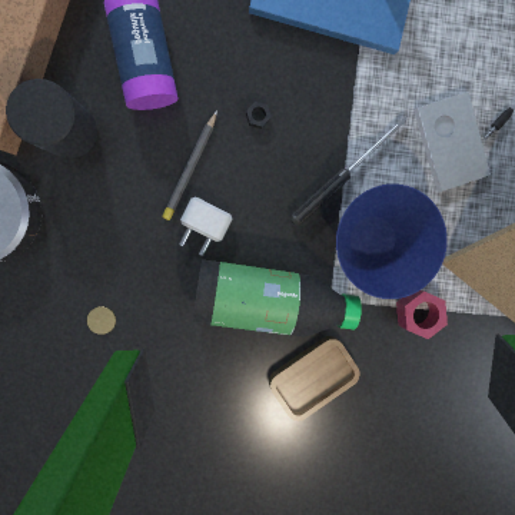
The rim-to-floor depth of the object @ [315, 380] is 0.8 centimeters.
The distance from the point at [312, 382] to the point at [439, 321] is 12.9 centimeters.
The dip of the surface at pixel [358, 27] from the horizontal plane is 0°.
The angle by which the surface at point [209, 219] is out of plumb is 90°.
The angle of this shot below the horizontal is 83°.
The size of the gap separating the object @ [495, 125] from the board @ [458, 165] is 0.6 centimeters.
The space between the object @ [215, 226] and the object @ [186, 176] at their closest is 0.9 centimeters.
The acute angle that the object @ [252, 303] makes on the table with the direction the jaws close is 12°.
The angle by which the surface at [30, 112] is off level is 0°.
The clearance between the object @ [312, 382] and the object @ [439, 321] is 5.5 centimeters.
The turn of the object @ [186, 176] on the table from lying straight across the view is 64°.
